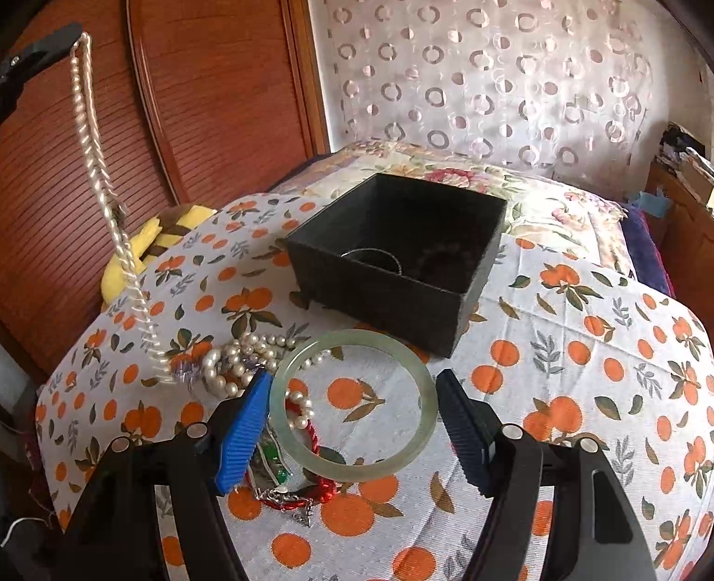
> What distance separates point [416, 159] from the camera?
Looks like 118.2 cm.
> Which has the larger depth value, point [292, 65] or point [266, 528]?
Point [292, 65] is the farther one.
> how far away is point [493, 178] from the camera in this shot
I'd say 99.1 cm.
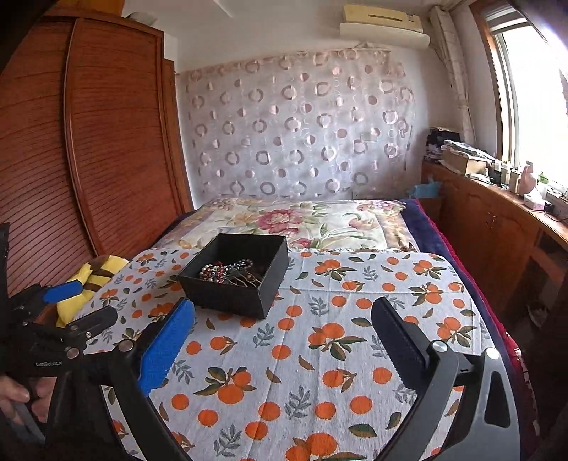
> What distance separates point [359, 209] from the camera?
Looks like 124.8 cm.
> Which has the larger depth value, point [395, 181] or point [308, 414]?
Point [395, 181] is the farther one.
> how far away is point [370, 145] from the camera in this shot
I'd say 181.4 cm.
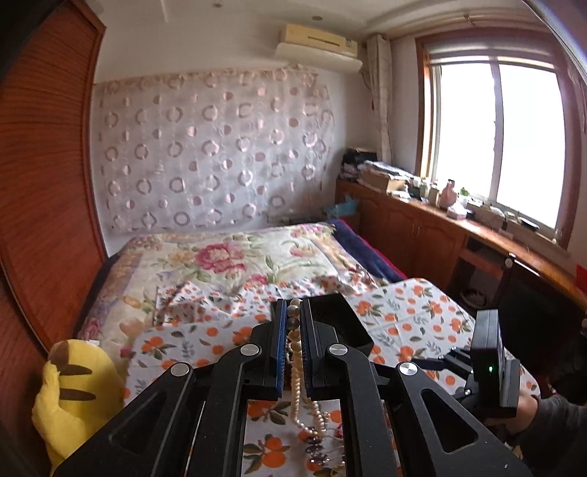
> What distance separates point [374, 200] from the camera?
Looks like 184.8 cm.
> Which has the larger depth value, point [250, 101] or point [465, 162]?
Point [250, 101] is the farther one.
> how far away is point [373, 192] from the camera in this shot
I'd say 183.7 cm.
